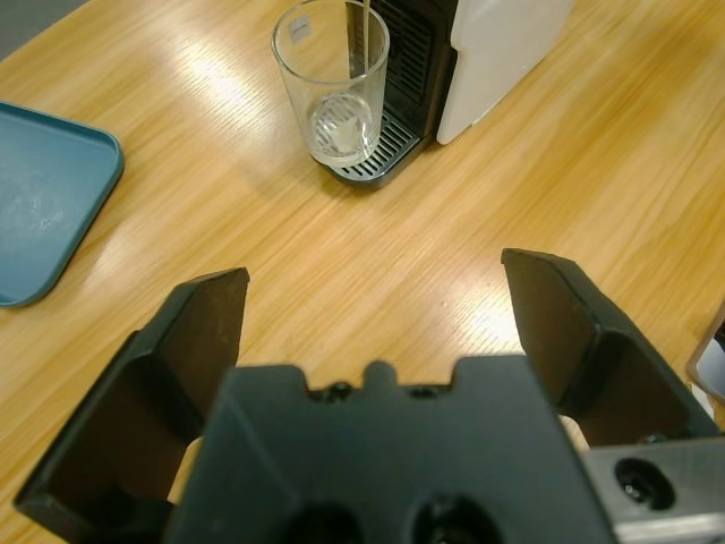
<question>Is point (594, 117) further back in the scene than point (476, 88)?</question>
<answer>yes</answer>
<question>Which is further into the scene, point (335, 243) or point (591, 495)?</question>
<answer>point (335, 243)</answer>
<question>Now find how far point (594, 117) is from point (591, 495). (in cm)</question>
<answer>40.0 centimeters</answer>
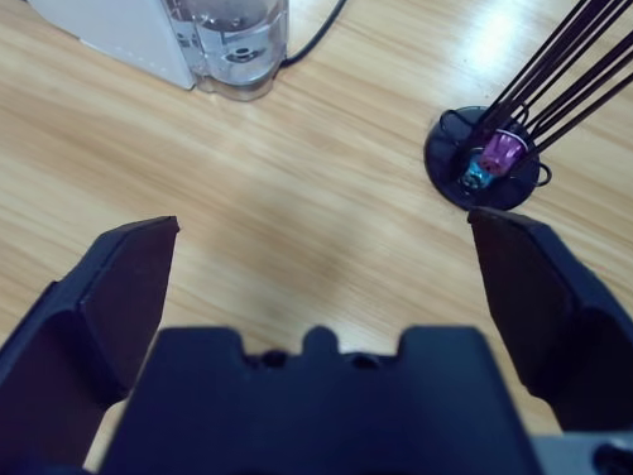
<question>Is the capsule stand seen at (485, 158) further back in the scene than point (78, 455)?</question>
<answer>yes</answer>
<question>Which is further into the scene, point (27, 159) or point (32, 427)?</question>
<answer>point (27, 159)</answer>
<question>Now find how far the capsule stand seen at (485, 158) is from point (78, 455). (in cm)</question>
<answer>30.6 centimeters</answer>
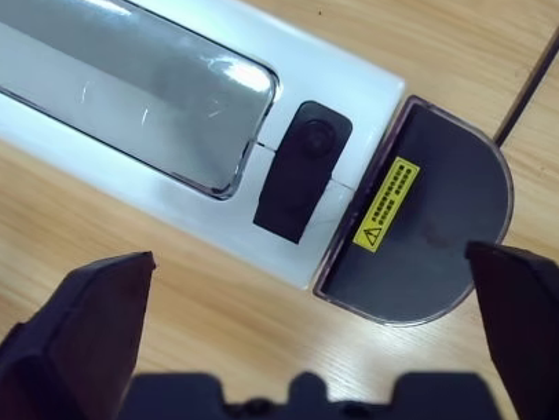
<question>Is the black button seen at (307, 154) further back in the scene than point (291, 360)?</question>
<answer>no</answer>
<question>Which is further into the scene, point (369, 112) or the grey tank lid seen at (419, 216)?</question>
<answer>the grey tank lid seen at (419, 216)</answer>
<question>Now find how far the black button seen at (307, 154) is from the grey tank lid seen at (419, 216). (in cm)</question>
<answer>7.7 centimeters</answer>
